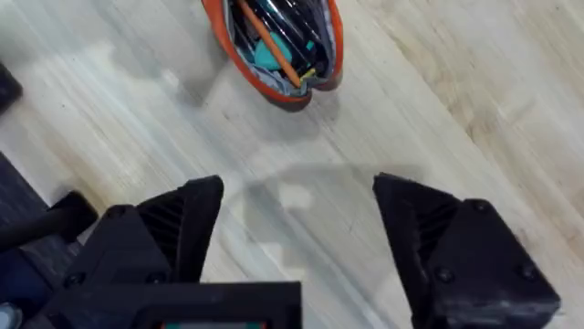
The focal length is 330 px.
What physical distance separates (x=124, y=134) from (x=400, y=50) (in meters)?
0.347

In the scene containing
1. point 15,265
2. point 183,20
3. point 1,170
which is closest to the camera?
point 183,20

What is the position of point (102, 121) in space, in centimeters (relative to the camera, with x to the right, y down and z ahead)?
(-23.3, -4.7, 40.3)

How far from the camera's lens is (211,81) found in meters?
0.401

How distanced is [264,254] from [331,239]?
0.277 ft

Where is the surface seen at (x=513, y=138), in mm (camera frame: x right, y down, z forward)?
(262, -26, 402)

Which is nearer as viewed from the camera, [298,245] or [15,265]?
[298,245]

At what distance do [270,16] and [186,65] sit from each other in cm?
11.7

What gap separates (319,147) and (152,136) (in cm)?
20.2

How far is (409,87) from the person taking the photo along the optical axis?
40.0 cm

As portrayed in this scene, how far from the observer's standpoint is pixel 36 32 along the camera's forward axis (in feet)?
1.307

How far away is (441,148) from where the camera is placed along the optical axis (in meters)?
0.403

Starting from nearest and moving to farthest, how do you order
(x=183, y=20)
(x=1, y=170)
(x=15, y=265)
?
(x=183, y=20) < (x=1, y=170) < (x=15, y=265)

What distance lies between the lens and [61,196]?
1.334ft

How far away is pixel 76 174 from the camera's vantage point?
406 mm

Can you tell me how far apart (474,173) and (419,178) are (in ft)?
0.218

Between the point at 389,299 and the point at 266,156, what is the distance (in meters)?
0.231

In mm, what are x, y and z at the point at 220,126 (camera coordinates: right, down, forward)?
(-91, -40, 403)

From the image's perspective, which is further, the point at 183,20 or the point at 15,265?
the point at 15,265

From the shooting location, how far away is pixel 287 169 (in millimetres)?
405

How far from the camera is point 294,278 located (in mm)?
410

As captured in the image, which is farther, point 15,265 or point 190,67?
point 15,265

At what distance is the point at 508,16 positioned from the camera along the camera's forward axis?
397 mm
